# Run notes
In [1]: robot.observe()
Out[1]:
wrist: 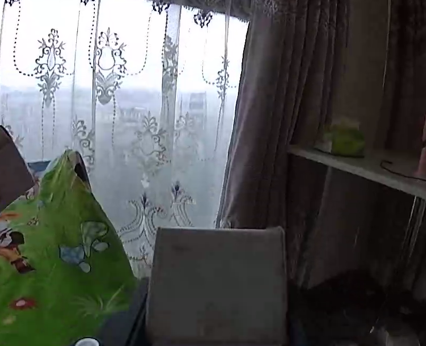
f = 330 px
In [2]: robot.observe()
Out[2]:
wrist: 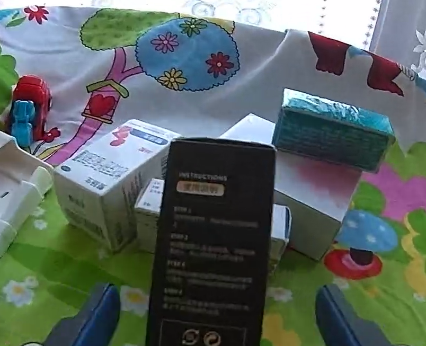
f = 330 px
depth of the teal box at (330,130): 17cm
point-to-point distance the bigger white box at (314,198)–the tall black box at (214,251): 8cm
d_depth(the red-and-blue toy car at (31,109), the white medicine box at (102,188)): 9cm
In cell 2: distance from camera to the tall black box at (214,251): 10cm
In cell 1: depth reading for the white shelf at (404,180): 67cm
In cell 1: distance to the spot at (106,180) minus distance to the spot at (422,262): -32cm
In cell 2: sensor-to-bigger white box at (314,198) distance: 16cm
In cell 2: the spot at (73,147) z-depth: 24cm
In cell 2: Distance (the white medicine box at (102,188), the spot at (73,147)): 12cm
